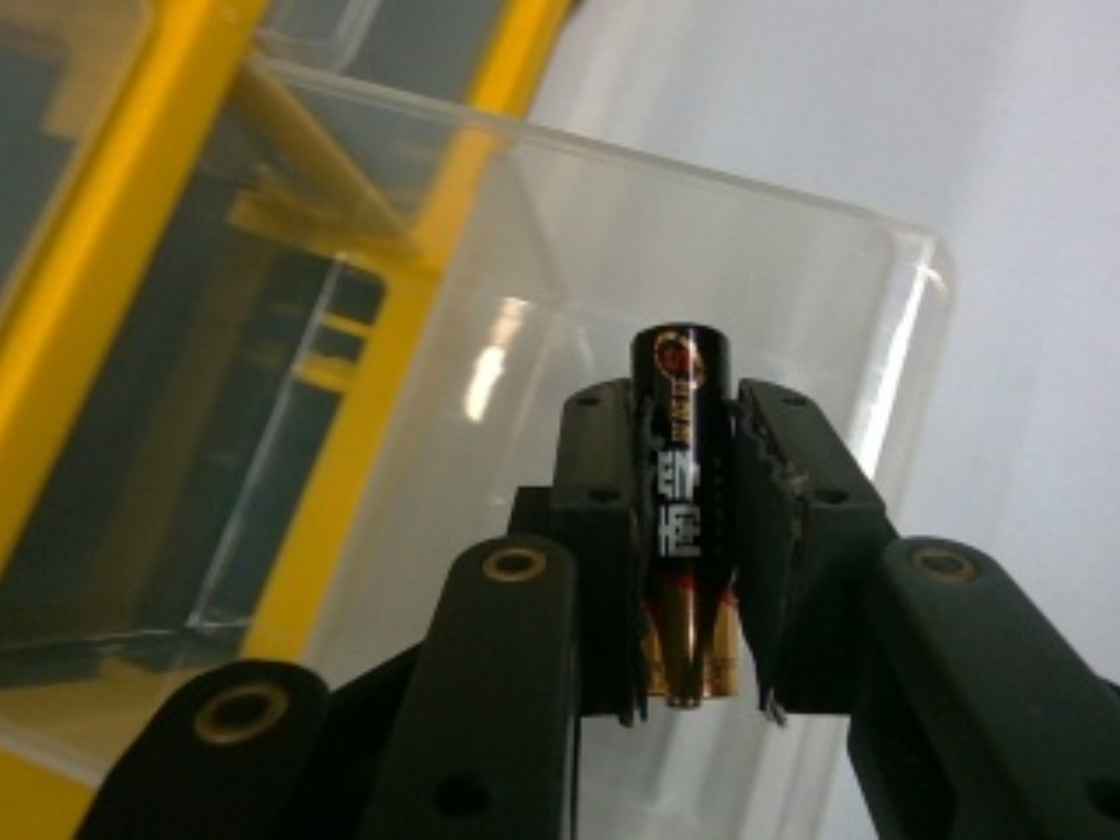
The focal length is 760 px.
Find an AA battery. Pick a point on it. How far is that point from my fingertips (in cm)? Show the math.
Where the fingertips would meet: pixel (676, 471), depth ~ 11.4 cm
AA battery: pixel (680, 372), depth ~ 10.1 cm
Ahead = object depth - fingertip depth = 10.1 - 11.4 = -1.3 cm
Right of the fingertips ~ 0.0 cm
Down from the fingertips ~ -1.4 cm
Total distance = sqrt(ahead**2 + right**2 + down**2) = sqrt((-1.3)**2 + 0.0**2 + (-1.4)**2) = 1.9 cm
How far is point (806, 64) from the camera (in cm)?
23.5
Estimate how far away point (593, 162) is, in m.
0.127
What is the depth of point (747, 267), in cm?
15.2
